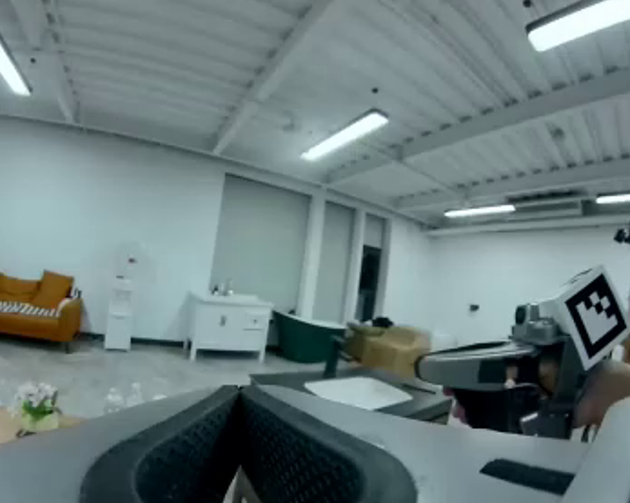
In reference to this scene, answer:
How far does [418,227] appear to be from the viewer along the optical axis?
614.8 cm

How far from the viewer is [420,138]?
10.272ft

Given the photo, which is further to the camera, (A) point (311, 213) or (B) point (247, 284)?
(A) point (311, 213)

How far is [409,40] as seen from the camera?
5.774ft

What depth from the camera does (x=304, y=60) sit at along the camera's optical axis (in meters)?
2.020

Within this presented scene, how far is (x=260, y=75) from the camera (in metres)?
2.177

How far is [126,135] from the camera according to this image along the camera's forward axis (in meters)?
2.727

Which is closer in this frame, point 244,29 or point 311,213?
point 244,29

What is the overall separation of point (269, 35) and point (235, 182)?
2369 millimetres

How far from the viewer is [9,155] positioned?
6.327 ft

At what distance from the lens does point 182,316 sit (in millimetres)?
3273

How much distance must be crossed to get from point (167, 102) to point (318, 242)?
306.1 cm

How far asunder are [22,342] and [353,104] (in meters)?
4.269

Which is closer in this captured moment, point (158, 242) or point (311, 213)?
point (158, 242)

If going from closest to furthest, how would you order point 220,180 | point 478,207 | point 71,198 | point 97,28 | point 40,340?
point 97,28 < point 40,340 < point 71,198 < point 220,180 < point 478,207

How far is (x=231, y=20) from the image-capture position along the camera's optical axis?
1.558 meters

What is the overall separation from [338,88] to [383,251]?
3755 millimetres

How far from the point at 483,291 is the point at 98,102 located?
22.696 feet

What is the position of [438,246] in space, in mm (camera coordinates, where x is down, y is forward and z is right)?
(-118, 6203, 2734)

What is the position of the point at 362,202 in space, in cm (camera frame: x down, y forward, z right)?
(-90.7, 527.1, 89.3)

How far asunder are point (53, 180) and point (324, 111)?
331.7 centimetres

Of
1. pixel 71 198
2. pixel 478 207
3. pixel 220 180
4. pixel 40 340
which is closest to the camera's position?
pixel 40 340

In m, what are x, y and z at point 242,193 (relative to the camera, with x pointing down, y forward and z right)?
(-0.868, 3.915, -1.040)
